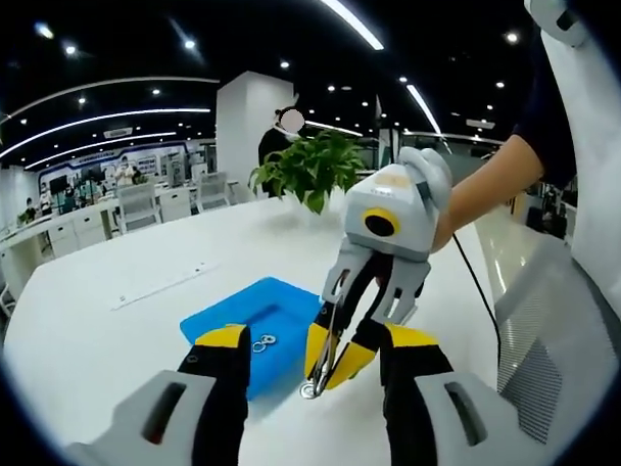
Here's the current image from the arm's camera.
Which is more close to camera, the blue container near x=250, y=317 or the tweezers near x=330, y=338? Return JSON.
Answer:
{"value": "tweezers"}
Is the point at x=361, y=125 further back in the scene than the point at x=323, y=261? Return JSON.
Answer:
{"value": true}
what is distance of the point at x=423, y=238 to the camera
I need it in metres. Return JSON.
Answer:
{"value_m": 0.143}
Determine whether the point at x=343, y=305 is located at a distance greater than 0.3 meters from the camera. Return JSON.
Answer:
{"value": false}
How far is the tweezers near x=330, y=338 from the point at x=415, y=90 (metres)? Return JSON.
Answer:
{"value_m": 4.833}
